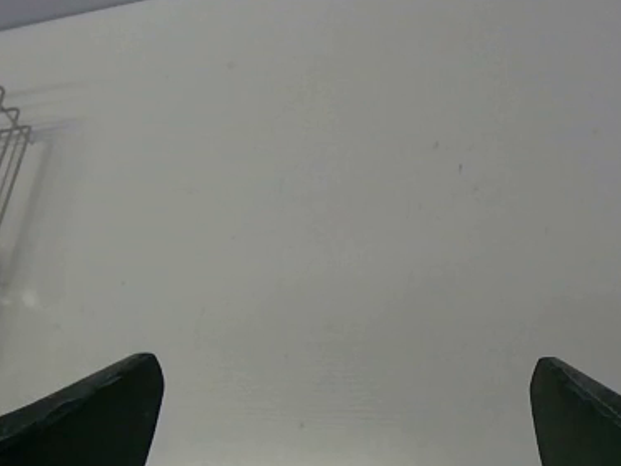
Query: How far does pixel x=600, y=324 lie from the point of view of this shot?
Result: 0.474 meters
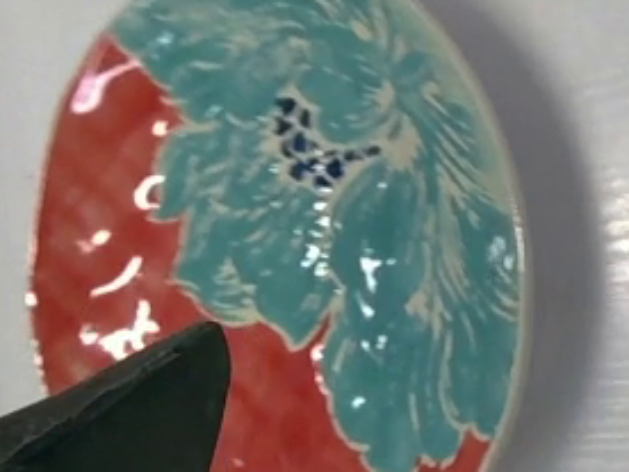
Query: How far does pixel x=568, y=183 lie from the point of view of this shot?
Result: 0.249 meters
